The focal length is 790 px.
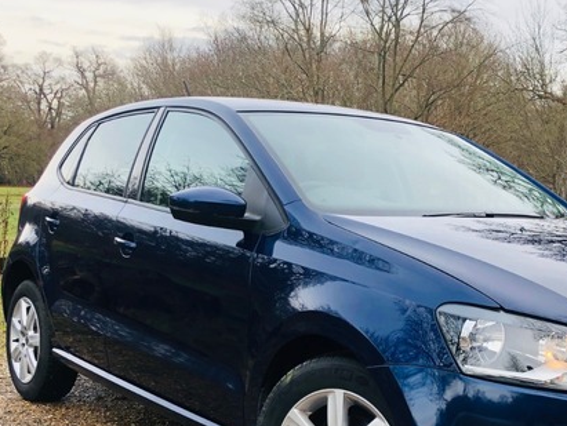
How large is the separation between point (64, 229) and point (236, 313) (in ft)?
5.50

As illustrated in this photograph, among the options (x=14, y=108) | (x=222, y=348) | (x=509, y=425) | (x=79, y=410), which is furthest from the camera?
(x=14, y=108)

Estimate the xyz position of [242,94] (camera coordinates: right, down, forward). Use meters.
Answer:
(-1.45, -4.31, 29.53)

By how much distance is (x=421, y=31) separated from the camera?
86.1ft

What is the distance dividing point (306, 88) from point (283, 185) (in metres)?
24.6

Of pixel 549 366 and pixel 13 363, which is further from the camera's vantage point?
pixel 13 363

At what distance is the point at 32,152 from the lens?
50.5 m

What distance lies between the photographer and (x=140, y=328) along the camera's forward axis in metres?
3.57

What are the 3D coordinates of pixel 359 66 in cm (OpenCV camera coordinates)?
(263, -501, 2727)

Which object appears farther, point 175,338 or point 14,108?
point 14,108

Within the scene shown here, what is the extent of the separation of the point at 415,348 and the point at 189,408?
1.34 m

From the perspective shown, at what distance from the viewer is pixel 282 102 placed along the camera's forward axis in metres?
3.87

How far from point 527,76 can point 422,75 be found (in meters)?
4.16

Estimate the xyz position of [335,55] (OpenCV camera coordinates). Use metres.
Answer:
(1.87, -5.49, 27.94)

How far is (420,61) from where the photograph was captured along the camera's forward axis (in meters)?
25.9

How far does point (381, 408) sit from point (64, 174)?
9.61 ft

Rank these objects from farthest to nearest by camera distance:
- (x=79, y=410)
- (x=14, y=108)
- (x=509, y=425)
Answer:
(x=14, y=108) → (x=79, y=410) → (x=509, y=425)

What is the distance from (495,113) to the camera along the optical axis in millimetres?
25830

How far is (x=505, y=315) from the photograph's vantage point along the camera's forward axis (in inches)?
86.2

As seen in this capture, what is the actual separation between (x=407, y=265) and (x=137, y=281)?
1.54m

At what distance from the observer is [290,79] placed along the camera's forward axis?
27.8 m

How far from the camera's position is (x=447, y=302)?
2273 millimetres
